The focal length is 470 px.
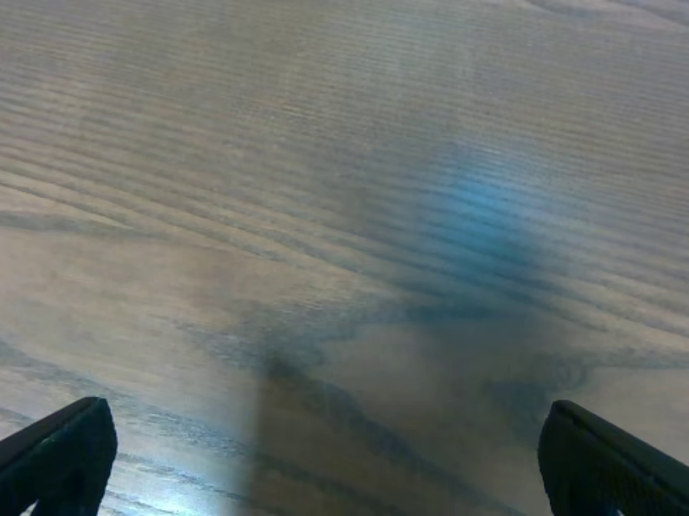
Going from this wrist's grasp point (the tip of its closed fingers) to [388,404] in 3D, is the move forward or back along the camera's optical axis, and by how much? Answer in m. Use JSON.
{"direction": "forward", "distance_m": 0.086}

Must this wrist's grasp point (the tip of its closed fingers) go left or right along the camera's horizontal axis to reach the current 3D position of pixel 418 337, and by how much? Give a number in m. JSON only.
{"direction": "right", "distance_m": 0.035}

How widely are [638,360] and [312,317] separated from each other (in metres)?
0.131

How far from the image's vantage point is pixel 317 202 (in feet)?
0.703

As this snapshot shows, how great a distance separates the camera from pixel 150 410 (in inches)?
7.00

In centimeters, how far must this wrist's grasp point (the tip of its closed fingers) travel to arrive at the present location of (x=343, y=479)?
9.0

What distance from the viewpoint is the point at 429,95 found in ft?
0.784

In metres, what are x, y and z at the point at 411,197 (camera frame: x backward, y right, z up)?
(-0.216, 0.030, 0.028)

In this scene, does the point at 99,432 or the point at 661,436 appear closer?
the point at 99,432

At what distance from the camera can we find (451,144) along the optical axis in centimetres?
22.8

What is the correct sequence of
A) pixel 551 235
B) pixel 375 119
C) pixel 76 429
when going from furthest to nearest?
pixel 375 119 → pixel 551 235 → pixel 76 429

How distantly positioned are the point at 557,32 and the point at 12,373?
0.312m

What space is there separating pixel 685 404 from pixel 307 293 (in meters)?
0.153

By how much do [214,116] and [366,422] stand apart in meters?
0.162

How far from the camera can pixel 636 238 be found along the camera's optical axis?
21.0 cm

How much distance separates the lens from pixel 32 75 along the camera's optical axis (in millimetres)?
241

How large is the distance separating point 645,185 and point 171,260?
0.218 metres

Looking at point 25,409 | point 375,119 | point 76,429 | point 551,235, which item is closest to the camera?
point 76,429

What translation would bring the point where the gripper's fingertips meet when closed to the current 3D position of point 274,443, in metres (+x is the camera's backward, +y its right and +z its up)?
(-0.079, -0.021, -0.036)

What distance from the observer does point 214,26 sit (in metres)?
0.256

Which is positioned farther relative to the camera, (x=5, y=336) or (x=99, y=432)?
(x=5, y=336)

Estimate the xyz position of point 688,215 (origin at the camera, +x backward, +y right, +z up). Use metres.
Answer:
(-0.215, 0.154, 0.019)

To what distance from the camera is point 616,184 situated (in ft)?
0.723

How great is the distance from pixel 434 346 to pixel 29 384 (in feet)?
0.538

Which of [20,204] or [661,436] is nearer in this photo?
[661,436]

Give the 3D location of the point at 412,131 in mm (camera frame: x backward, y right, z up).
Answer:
(-230, 33, 62)

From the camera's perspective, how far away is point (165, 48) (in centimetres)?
24.9
